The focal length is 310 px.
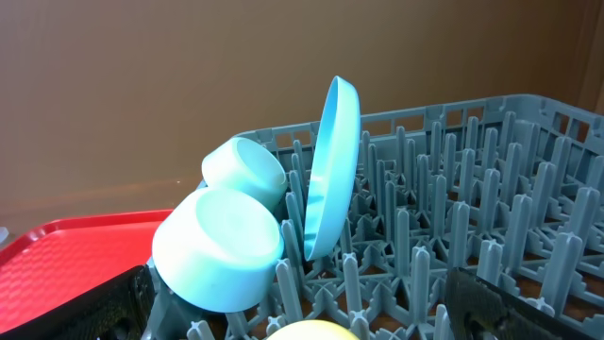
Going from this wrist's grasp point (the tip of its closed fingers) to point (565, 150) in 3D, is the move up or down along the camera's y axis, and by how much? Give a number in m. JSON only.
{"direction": "up", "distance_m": 0.058}

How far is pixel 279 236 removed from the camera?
286 mm

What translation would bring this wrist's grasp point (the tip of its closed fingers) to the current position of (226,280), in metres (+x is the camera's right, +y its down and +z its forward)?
(-0.057, 0.052, 0.144)

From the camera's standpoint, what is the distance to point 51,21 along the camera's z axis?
1.738ft

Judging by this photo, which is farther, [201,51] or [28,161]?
[28,161]

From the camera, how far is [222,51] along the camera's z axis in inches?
21.69

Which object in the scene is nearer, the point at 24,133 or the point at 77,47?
the point at 77,47

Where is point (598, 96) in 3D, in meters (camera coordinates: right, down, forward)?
(0.571, -0.138, 0.579)

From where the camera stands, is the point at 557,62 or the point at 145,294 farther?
the point at 557,62

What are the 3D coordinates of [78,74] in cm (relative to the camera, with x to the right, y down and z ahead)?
(-41.2, -17.7, 56.6)

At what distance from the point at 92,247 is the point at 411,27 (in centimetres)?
63.4

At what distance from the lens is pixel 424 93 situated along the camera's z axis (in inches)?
22.90

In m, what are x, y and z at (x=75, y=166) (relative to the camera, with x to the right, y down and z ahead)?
(-0.476, -0.005, 0.644)

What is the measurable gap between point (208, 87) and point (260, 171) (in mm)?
271

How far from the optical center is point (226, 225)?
0.263 m

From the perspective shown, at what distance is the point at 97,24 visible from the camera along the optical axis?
53.2 cm

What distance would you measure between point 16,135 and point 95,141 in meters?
0.160

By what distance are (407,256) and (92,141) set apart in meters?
0.634

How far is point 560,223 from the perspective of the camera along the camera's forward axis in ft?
1.104

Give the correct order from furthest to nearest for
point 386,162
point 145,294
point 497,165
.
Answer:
point 386,162, point 497,165, point 145,294

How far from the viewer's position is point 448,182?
1.434ft

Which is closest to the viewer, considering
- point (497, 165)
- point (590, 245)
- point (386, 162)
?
point (590, 245)

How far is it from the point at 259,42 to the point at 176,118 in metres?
0.218

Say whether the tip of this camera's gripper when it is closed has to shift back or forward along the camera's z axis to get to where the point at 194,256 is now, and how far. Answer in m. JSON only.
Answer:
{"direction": "forward", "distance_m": 0.141}

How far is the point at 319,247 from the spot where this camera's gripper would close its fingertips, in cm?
16.2

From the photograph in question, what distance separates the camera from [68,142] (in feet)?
2.040

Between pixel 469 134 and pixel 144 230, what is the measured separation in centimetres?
52.1
